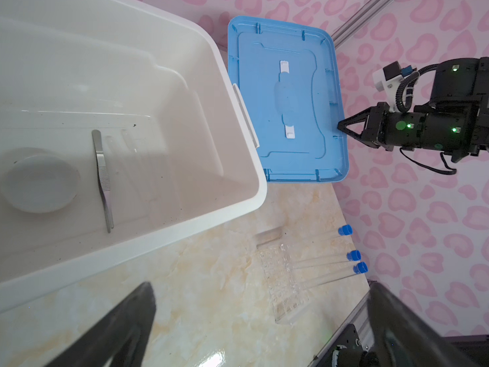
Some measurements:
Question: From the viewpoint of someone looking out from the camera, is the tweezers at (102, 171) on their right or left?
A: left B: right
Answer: A

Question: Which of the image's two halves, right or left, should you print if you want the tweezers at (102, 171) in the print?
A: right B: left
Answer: B

